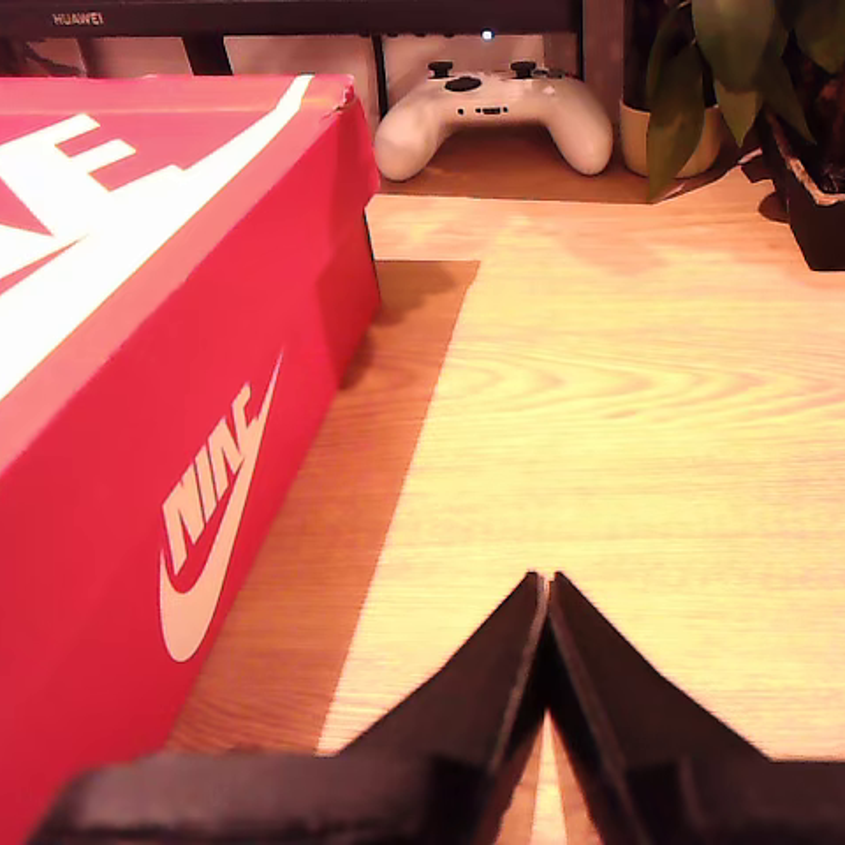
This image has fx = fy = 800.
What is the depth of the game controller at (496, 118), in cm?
52.5
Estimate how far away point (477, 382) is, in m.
0.361
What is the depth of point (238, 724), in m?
0.237
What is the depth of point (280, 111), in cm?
33.3
